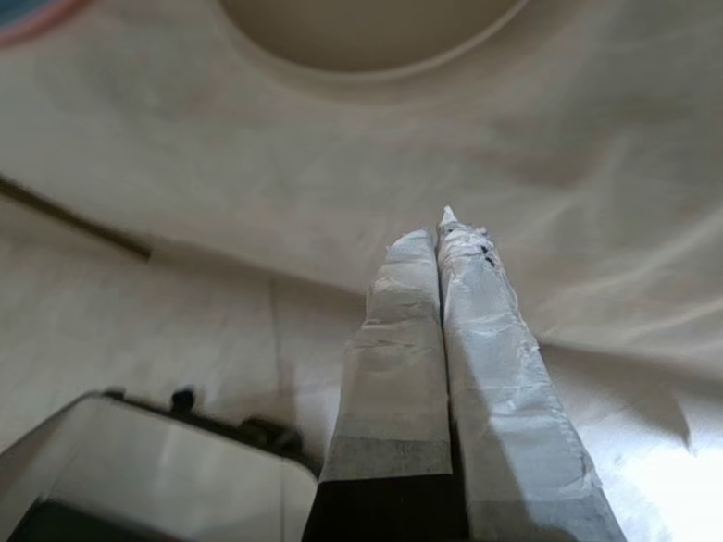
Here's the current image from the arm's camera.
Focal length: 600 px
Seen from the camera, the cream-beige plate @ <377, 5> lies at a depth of 31.2 cm.
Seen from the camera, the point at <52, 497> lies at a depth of 56.8 cm.
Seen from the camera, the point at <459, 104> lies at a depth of 28.9 cm.
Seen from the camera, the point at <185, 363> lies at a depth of 84.1 cm.
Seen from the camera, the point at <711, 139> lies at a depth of 25.5 cm.
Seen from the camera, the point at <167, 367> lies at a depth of 85.0 cm.
